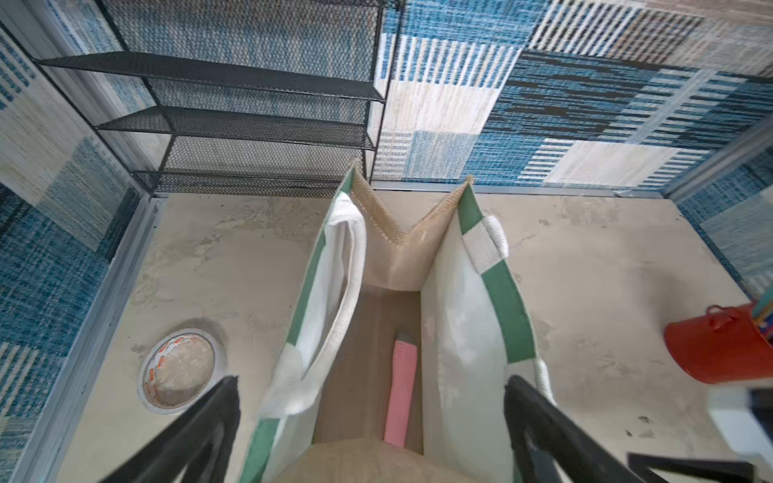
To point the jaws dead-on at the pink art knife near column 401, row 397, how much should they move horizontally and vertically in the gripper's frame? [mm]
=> 37 to the right and 254 down
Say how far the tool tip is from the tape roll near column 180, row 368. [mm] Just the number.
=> 377
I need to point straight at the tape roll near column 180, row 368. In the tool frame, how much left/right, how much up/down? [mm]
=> 251 to the left and 217 down
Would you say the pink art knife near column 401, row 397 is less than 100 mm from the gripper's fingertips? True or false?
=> False.
